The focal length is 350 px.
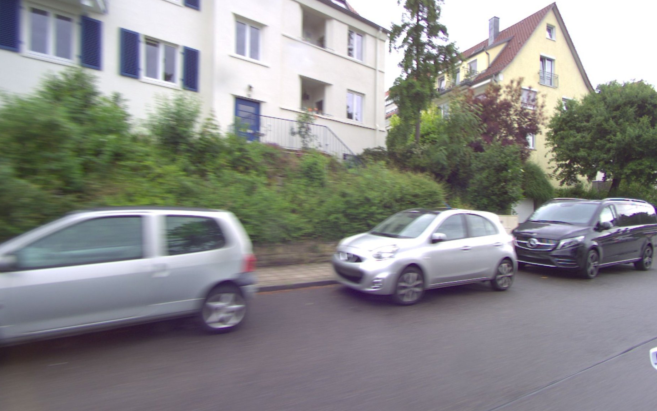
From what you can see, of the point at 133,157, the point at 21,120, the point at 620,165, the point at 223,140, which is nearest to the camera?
the point at 21,120

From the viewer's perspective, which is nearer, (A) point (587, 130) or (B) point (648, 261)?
(B) point (648, 261)

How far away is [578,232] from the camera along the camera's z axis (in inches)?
327

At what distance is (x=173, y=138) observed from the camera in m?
8.93

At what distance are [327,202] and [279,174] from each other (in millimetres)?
2125

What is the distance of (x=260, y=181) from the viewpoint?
9869mm

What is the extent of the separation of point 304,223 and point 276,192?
102 centimetres

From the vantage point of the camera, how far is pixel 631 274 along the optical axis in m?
8.45

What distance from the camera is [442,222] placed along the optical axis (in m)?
7.92

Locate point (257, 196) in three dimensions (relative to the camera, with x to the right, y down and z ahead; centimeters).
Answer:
(-171, -22, 851)

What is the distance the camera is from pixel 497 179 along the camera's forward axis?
13404 millimetres

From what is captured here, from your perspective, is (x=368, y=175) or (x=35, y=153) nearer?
(x=35, y=153)

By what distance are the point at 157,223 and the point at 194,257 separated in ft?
1.79

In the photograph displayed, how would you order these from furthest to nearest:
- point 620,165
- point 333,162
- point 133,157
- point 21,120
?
point 620,165 → point 333,162 → point 133,157 → point 21,120

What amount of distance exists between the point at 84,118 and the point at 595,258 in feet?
42.9

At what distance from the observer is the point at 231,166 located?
9.55m

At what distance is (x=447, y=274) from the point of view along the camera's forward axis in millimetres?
6139

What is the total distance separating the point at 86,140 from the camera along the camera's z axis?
7.56 meters

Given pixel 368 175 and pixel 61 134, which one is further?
pixel 368 175

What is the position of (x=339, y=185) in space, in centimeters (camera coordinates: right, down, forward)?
(31, -53, 969)

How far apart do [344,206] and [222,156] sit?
11.7 ft

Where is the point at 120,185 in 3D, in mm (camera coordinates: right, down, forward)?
(-4218, -395, 7111)

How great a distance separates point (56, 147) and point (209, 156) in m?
3.27
